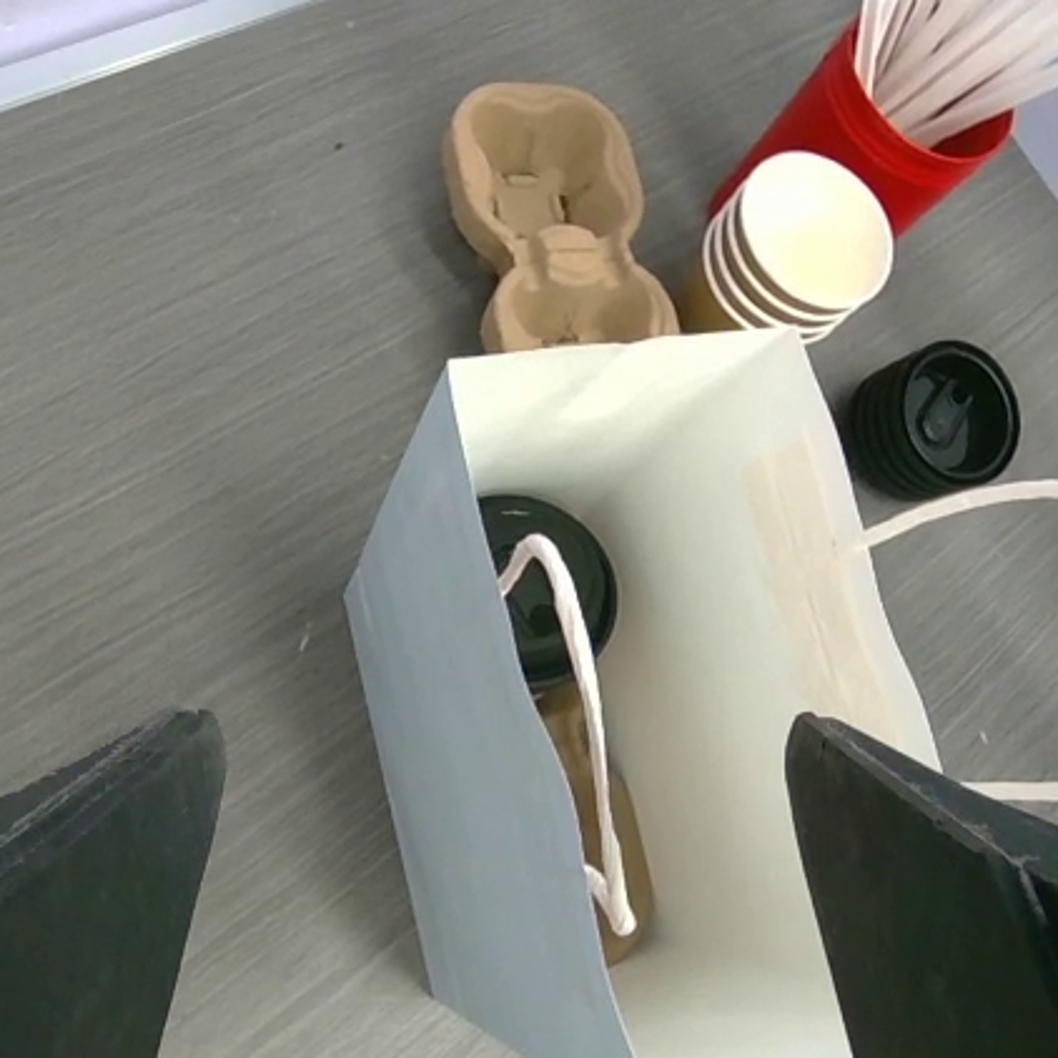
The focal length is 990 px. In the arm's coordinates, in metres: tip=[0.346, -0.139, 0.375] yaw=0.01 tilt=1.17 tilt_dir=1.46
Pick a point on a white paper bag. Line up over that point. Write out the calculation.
White paper bag: at (690, 450)
Going straight down, the gripper lands at: (307, 840)
Error right in the picture ≈ 0.115 m
Error up in the picture ≈ 0.132 m
Picture right, in the arm's axes = (cos(yaw), sin(yaw)) = (cos(0.01), sin(0.01)) = (1.000, 0.010)
Picture up, in the arm's axes = (-sin(yaw), cos(yaw)) = (-0.010, 1.000)
Move = error right × picture right + error up × picture up = 0.115 × (1.000, 0.010) + 0.132 × (-0.010, 1.000) = (0.114, 0.133) m
New position = tip + move = (0.346, -0.139) + (0.114, 0.133) = (0.460, -0.006) m
Length of the move = √(0.114² + 0.133²) = 0.175 m
Lined up before the move (within 0.02 m)? 0.175 ≥ 0.02, so no
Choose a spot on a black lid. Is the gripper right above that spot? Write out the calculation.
Black lid: at (512, 515)
Going straight down, the gripper lands at: (307, 840)
Error right in the picture ≈ 0.068 m
Error up in the picture ≈ 0.129 m
Picture right, in the arm's axes = (cos(yaw), sin(yaw)) = (cos(0.01), sin(0.01)) = (1.000, 0.010)
Picture up, in the arm's axes = (-sin(yaw), cos(yaw)) = (-0.010, 1.000)
Move = error right × picture right + error up × picture up = 0.068 × (1.000, 0.010) + 0.129 × (-0.010, 1.000) = (0.067, 0.130) m
New position = tip + move = (0.346, -0.139) + (0.067, 0.130) = (0.413, -0.009) m
Length of the move = √(0.067² + 0.130²) = 0.146 m
Lined up (within 0.02 m)? 0.146 ≥ 0.02, so no
